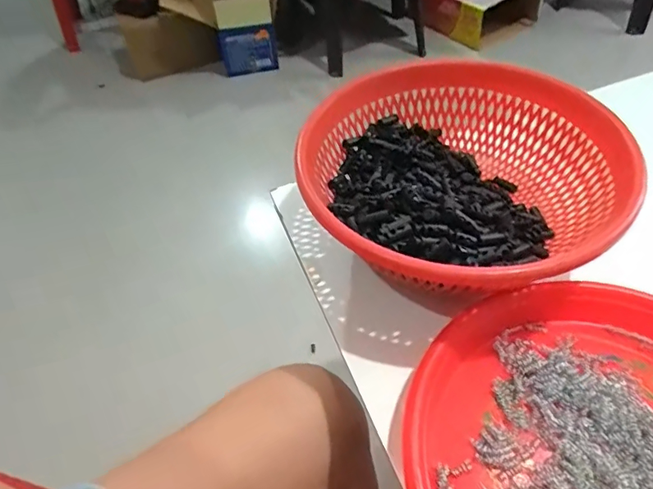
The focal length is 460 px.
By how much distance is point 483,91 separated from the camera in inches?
17.85

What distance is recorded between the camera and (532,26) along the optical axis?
1.726 meters

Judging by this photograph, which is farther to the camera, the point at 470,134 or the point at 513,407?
the point at 470,134

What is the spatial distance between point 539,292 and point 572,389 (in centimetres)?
7.3

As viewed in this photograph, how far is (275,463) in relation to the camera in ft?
1.252

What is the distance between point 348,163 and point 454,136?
0.413 feet

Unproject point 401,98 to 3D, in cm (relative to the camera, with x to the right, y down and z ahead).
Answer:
(7.4, -14.5, 45.9)

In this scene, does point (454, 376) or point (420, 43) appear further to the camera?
point (420, 43)

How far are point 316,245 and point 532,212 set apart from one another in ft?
0.649

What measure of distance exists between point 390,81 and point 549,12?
1.654m

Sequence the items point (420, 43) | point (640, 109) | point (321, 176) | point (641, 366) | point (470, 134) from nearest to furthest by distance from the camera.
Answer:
point (641, 366) < point (321, 176) < point (470, 134) < point (640, 109) < point (420, 43)

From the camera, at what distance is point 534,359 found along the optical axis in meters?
0.335

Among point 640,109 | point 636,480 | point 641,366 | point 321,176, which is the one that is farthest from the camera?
point 640,109

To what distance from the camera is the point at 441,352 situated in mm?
325

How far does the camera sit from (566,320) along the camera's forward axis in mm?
360

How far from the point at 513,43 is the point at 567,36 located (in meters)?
0.253

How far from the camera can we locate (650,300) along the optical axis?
341mm

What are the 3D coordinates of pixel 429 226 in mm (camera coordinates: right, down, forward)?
(74, -13, 330)

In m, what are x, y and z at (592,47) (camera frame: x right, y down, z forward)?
(1.053, -0.781, 1.822)

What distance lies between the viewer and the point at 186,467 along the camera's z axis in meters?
0.378

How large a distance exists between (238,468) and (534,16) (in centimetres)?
182.8

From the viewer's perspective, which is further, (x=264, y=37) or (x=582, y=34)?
(x=582, y=34)

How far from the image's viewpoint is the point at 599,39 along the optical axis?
1804 millimetres
